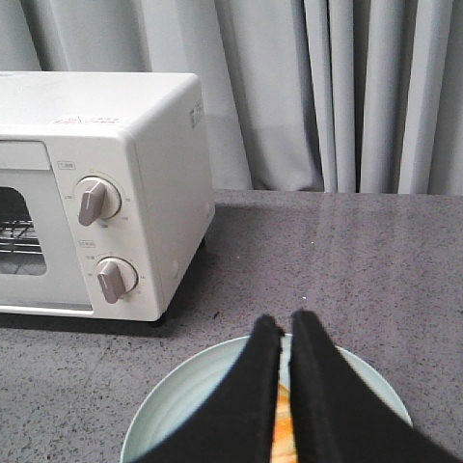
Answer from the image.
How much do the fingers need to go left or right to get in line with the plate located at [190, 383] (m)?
Left by 0.078 m.
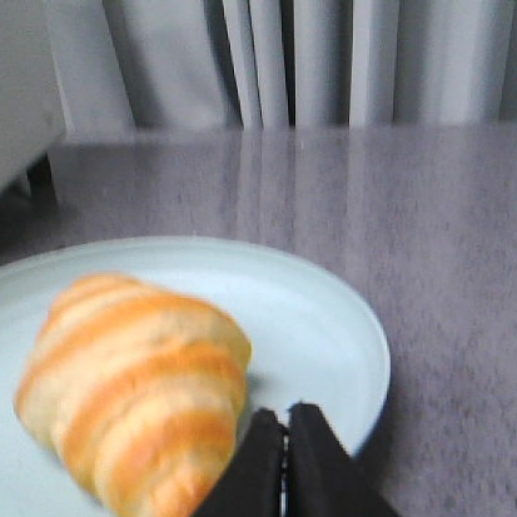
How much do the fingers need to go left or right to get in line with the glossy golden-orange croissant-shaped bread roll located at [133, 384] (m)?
Left by 0.050 m.
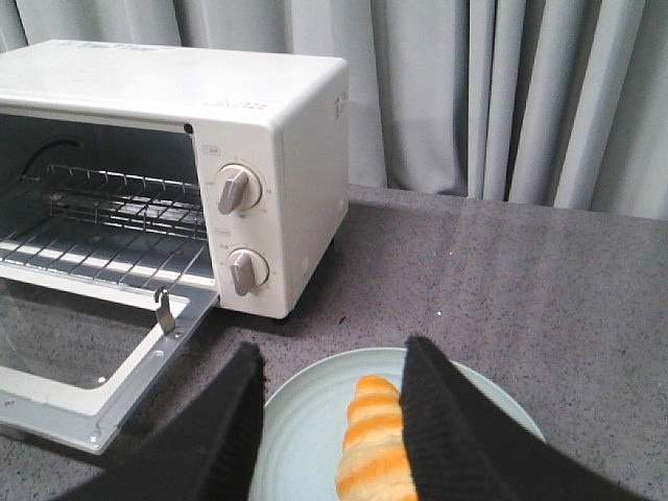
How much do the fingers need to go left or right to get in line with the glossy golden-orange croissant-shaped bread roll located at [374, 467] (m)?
Right by 0.023 m.
